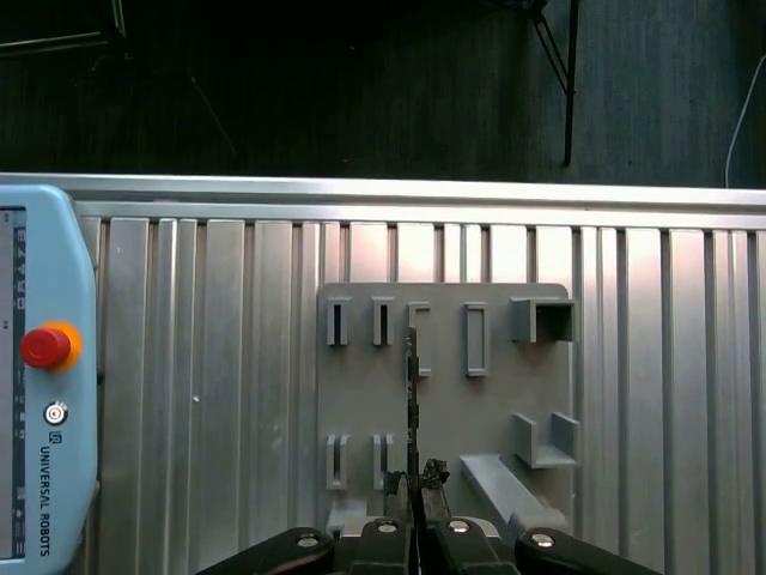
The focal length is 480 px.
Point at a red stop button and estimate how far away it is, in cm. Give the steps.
Position in the image: (46, 346)
Edges: (46, 327), (46, 368)
Size in the image = 368 - 327 = 41 px
True size ≈ 2.9 cm
Distance = focal length × true size / size in the image = 480 × 2.9 / 41 = 34.0 cm
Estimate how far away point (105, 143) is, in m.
1.208
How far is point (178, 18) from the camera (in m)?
1.237
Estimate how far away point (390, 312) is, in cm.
36.8
